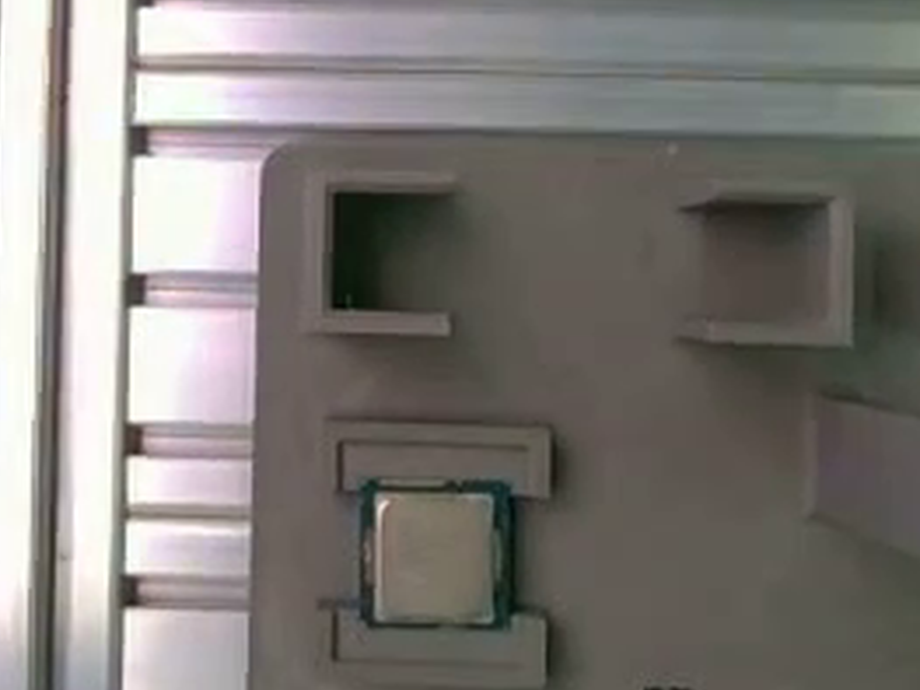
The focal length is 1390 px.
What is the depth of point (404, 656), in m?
0.349
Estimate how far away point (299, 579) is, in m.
0.359
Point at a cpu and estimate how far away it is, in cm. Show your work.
Position in the image: (432, 551)
Edges: (365, 558), (505, 558)
Apparent size = 505 - 365 = 140 px
Actual size ≈ 3.5 cm
Depth = focal length × actual size / apparent size = 1390 × 3.5 / 140 = 34.8 cm
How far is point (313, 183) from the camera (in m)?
0.327
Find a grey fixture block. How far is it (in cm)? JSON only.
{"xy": [666, 446], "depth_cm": 35.8}
